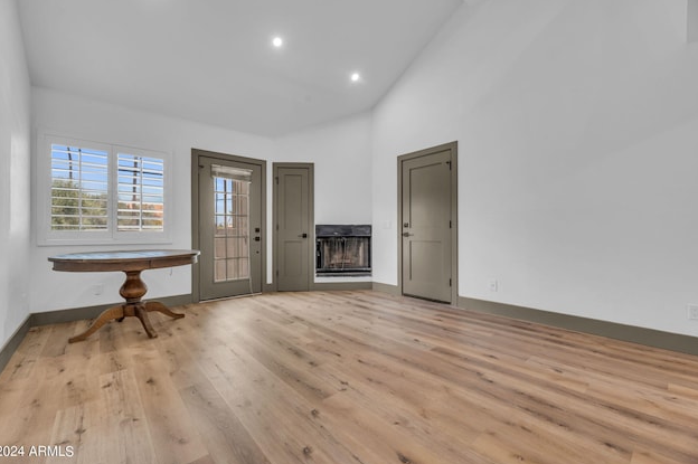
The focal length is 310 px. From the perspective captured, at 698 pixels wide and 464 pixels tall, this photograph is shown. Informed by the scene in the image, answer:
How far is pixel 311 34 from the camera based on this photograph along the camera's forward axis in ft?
12.1

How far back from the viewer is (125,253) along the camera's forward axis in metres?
3.21

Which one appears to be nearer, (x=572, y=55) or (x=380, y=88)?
(x=572, y=55)

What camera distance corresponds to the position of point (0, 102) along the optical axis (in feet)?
7.11

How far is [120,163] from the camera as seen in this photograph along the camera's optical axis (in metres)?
3.77

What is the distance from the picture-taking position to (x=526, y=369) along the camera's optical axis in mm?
2186

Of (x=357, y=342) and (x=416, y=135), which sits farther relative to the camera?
(x=416, y=135)

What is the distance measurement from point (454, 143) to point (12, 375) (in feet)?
15.4

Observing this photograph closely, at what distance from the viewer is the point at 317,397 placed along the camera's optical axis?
1804mm

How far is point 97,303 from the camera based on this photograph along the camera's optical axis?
361 cm

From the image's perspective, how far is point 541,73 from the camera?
328 centimetres

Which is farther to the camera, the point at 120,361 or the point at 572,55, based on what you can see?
the point at 572,55

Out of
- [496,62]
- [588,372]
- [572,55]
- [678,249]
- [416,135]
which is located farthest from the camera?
[416,135]

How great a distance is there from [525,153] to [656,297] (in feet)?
5.79

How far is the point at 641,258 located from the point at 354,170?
3.81 m

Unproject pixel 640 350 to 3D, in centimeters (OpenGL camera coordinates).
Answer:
(240, -98, -253)

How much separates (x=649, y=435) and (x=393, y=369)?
1335mm

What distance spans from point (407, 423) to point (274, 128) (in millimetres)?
4420

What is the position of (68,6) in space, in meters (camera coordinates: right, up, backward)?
(-2.39, 1.93, -2.68)

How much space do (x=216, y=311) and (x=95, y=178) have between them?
2070 millimetres

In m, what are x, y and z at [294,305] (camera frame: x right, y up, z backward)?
(-0.72, -0.98, -4.11)

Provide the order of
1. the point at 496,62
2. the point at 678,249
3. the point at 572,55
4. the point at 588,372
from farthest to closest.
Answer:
the point at 496,62 > the point at 572,55 > the point at 678,249 > the point at 588,372

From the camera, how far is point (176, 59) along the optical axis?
3.41 meters
